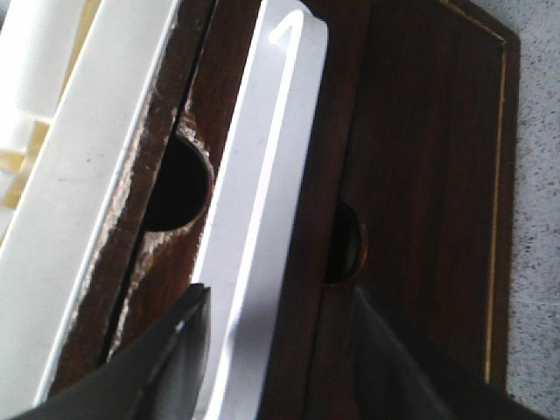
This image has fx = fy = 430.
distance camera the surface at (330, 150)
Maybe 7.8 inches.

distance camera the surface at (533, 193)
Maybe 9.7 inches.

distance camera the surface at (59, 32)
Maybe 6.6 inches.

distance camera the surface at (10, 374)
Maybe 5.6 inches.

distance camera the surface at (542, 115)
Maybe 10.1 inches.

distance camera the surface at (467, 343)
Maybe 8.6 inches.

